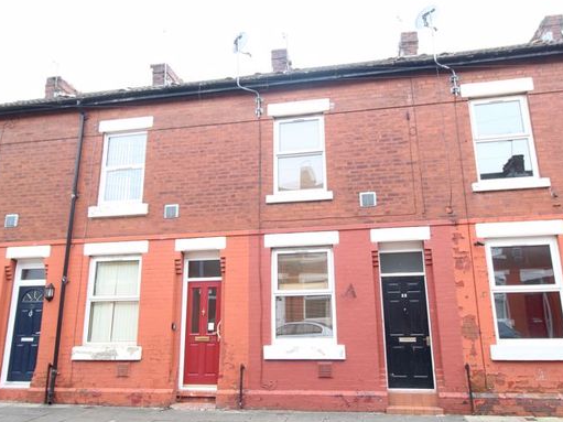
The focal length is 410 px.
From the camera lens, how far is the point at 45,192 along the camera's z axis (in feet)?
30.5

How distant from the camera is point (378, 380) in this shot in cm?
708

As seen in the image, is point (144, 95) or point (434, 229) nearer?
point (434, 229)

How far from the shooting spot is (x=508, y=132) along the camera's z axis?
7861 millimetres

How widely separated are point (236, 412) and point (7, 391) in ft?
16.3

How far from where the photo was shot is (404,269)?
7.75 meters

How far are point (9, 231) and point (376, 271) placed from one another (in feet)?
26.4

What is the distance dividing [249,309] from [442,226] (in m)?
3.94

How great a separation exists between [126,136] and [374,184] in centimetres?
571

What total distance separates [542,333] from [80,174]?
32.0 ft

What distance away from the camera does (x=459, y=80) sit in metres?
8.11

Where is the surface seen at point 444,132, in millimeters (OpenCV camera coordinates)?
(3180, -1522, 7951)

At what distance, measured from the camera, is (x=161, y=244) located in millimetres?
8465

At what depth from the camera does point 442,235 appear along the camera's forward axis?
746 centimetres

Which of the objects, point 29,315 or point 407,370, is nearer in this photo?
point 407,370

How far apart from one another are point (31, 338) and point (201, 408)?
4229mm

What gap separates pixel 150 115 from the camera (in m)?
9.35

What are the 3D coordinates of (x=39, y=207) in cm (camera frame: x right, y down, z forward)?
(-541, -7, 925)

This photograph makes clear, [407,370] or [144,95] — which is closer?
[407,370]

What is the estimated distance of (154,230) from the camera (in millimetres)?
8576

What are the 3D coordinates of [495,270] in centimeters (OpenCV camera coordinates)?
(386, 108, 729)
